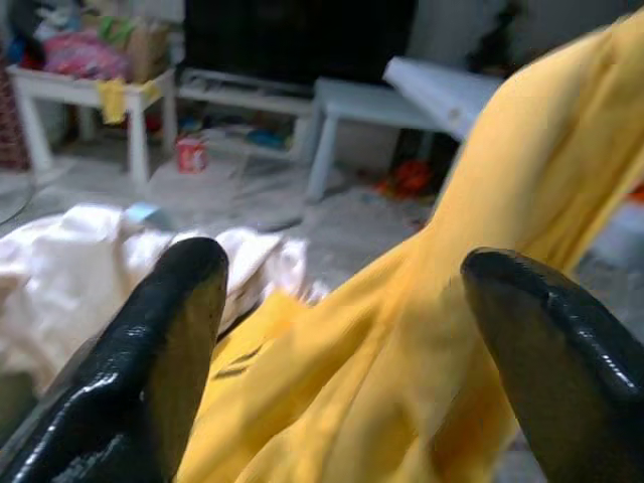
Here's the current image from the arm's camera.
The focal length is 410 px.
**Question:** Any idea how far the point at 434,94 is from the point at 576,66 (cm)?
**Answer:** Around 74.7 cm.

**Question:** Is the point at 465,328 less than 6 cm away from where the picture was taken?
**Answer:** No

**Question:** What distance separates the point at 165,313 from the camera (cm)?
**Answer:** It's about 6.6 cm away.

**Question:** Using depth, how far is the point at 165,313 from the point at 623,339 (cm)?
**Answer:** My estimate is 7.3 cm.

